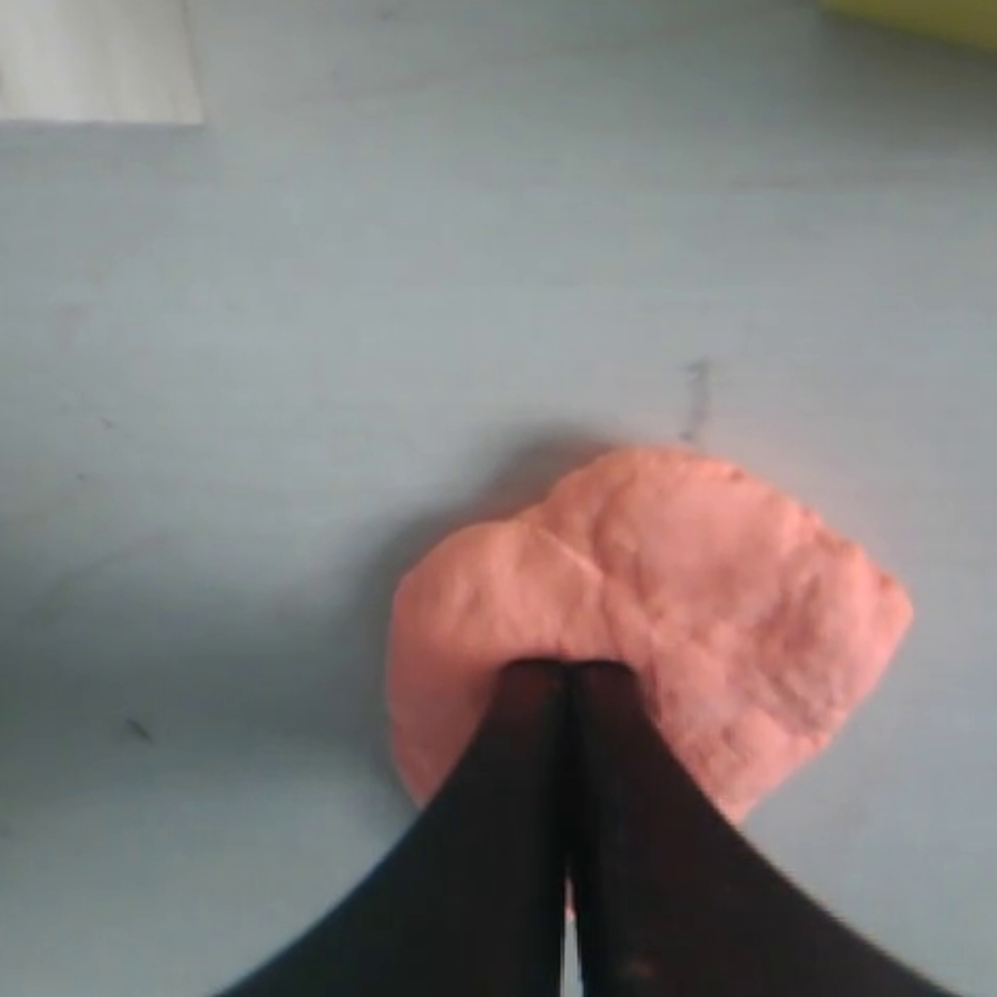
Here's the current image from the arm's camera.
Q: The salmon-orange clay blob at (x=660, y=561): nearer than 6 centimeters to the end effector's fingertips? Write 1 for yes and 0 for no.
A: 1
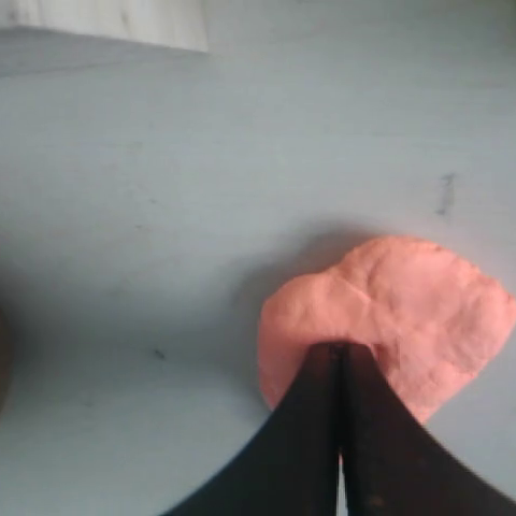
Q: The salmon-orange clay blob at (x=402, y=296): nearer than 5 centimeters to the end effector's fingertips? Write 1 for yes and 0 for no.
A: 1
